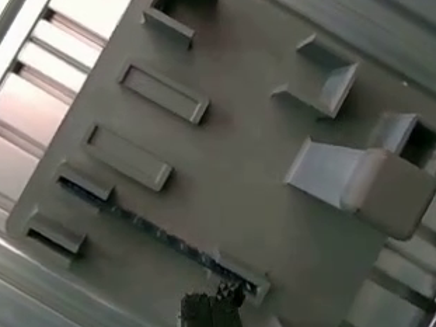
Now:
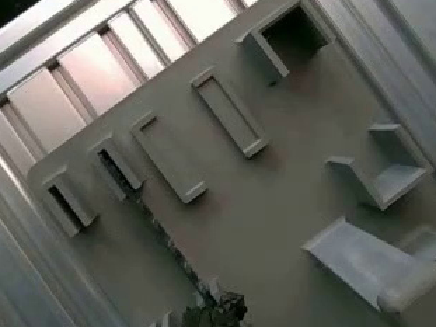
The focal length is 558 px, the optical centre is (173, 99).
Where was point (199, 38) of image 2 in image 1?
[107, 35]
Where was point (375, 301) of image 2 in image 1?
[340, 206]
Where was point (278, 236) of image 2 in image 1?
[256, 182]
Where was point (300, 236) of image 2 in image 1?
[277, 173]
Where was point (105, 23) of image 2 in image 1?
[16, 60]
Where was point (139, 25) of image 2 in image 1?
[48, 48]
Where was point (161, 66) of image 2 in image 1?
[84, 76]
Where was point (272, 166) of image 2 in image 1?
[223, 121]
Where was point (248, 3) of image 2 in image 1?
out of view
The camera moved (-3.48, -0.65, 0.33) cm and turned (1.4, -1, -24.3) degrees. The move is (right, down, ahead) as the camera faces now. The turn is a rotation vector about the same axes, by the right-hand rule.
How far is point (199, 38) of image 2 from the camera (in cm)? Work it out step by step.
Same point in image 1: (107, 35)
Lens distortion: small
Corrected for the turn = (107, 35) rotated by (-1.4, 1, 24.3) degrees = (146, 29)
Disparity in x = 146 − 199 = -53 px
Pixels from centre = 146 − 173 = -27 px
Depth = (focal length × move right − pixels from centre × move ahead) ÷ disparity = (558 × (-3.48) − (-27) × 0.33) ÷ (-53) = (-1941.84 − (-8.91)) ÷ (-53) = -1932.93 ÷ (-53) = 36.5 cm
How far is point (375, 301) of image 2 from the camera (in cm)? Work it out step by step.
Same point in image 1: (340, 206)
Lens distortion: small
Corrected for the turn = (340, 206) rotated by (-1.4, 1, 24.3) degrees = (289, 282)
Disparity in x = 289 − 375 = -86 px
Pixels from centre = 289 − 173 = 116 px
Depth = (focal length × move right − pixels from centre × move ahead) ÷ disparity = (558 × (-3.48) − 116 × 0.33) ÷ (-86) = (-1941.84 − 38.28) ÷ (-86) = -1980.12 ÷ (-86) = 23.0 cm
